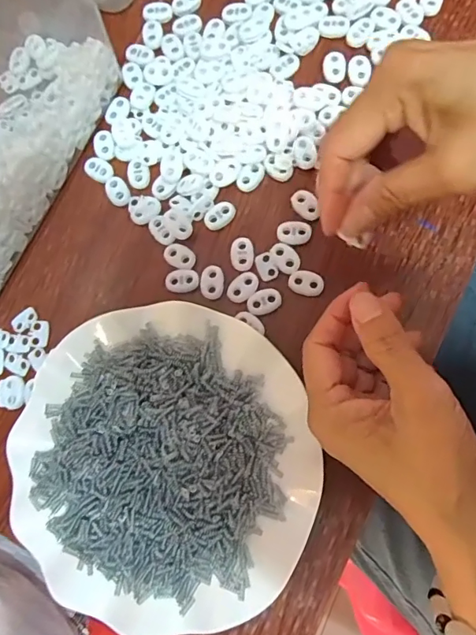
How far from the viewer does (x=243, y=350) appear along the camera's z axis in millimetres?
292

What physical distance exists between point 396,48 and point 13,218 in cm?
25.2

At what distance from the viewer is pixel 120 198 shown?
33.7 centimetres

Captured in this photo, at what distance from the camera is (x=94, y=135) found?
0.35m

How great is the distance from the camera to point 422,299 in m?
0.30

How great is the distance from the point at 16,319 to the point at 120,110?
0.554 feet

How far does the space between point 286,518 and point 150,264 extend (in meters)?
0.18

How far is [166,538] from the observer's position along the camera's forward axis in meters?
0.28

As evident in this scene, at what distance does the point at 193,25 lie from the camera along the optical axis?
353mm

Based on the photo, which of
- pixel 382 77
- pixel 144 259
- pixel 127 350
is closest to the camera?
pixel 382 77

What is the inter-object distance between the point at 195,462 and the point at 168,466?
0.69 inches

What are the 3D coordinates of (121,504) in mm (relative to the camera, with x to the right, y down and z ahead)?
(-70, 112, 284)

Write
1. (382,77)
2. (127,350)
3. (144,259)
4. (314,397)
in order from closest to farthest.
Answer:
(382,77) < (314,397) < (127,350) < (144,259)

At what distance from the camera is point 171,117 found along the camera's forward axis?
0.34 metres

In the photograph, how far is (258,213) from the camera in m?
0.33

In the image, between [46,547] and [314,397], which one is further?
[46,547]

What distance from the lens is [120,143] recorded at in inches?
13.46

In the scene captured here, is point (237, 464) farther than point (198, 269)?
No

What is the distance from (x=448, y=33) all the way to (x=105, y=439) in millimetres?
362

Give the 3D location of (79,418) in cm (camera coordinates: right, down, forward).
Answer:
(-9.9, 6.3, 29.5)

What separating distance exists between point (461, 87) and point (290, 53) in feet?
0.58

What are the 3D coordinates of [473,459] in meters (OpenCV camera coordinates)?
(0.101, 0.061, 0.203)

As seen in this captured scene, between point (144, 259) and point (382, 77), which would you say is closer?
point (382, 77)
